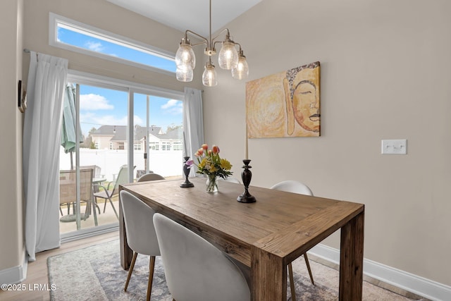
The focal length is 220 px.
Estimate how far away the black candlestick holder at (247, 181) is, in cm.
140.7
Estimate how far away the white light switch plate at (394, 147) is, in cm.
177.3
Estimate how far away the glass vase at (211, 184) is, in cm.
170.2
